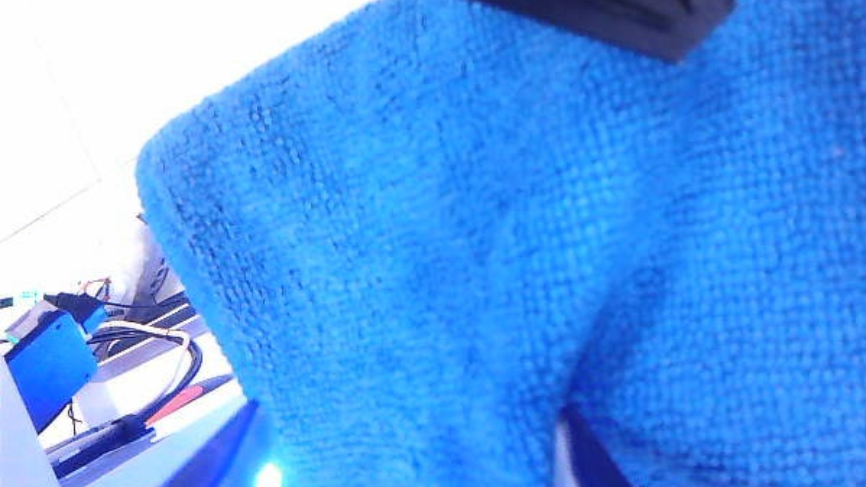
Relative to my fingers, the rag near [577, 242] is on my right.
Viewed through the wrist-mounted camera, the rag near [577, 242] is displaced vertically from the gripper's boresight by 2.0 cm up.
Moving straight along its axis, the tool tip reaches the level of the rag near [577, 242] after 1.3 cm.
